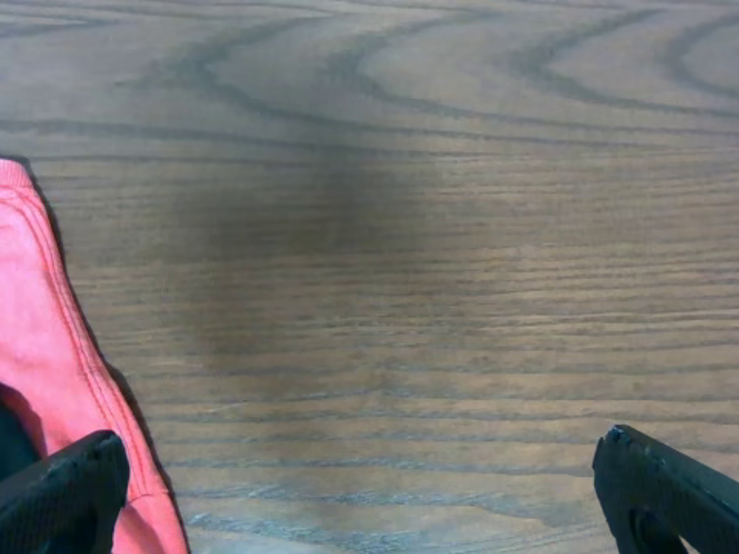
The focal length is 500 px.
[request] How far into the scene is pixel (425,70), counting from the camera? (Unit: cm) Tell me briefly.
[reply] The z-distance from the camera to pixel (425,70) is 29.1 centimetres.
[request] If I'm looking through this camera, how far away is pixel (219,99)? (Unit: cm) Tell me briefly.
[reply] Pixel (219,99) appears at a camera distance of 27.4 centimetres.
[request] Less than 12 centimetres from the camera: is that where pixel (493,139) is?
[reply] no
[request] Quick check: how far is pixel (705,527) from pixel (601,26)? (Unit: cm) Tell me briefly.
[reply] The distance from pixel (705,527) to pixel (601,26) is 32.5 centimetres.
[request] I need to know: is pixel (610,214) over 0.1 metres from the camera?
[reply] yes
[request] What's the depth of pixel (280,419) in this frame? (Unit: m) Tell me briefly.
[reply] The range from the camera to pixel (280,419) is 0.231 metres.
